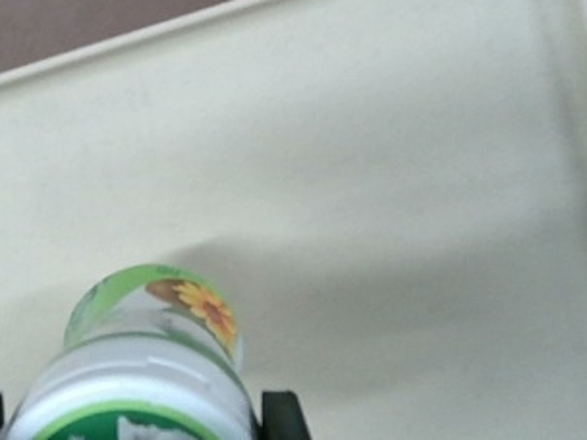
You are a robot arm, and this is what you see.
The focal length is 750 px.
**Question:** I'd like the distance from the camera to pixel (257, 49).
**Answer:** 25.6 cm

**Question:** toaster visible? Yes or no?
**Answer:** no

**Question:** Any tray in view? Yes or no?
**Answer:** yes

**Question:** Please verify whether the lens is less than 40 cm from pixel (363, 215). Yes or no?
**Answer:** yes

